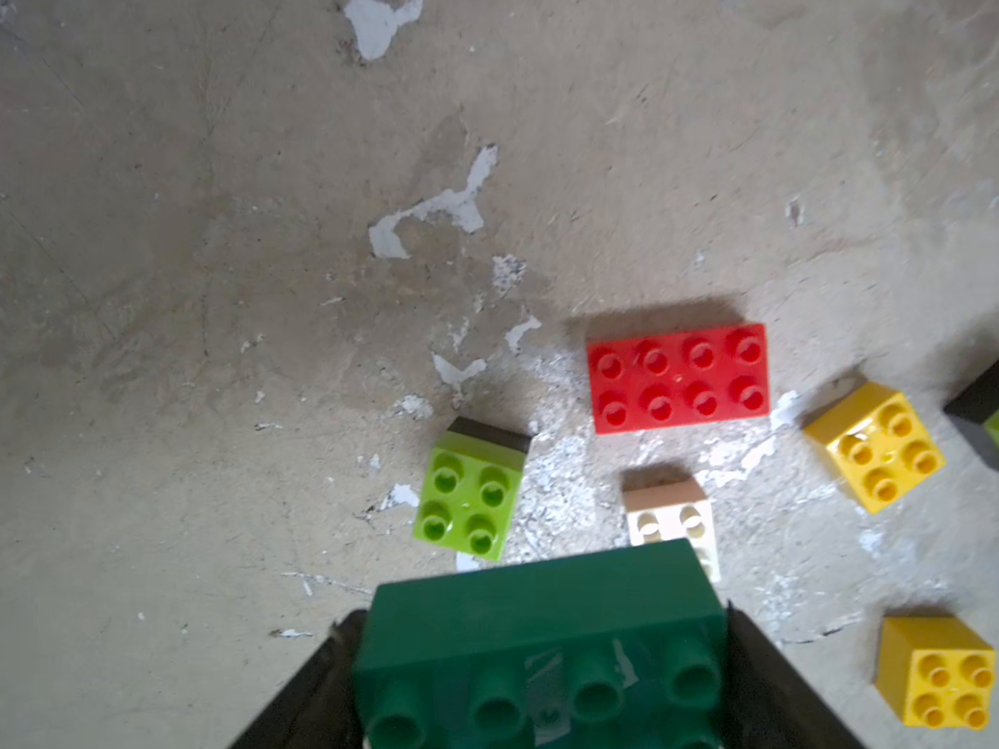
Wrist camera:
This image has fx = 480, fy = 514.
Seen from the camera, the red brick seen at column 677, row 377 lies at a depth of 17.4 centimetres.
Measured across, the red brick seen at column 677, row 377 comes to 3.2 centimetres.
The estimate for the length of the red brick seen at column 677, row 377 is 6.3 centimetres.
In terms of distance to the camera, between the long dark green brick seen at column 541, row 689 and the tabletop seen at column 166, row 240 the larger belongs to the tabletop.
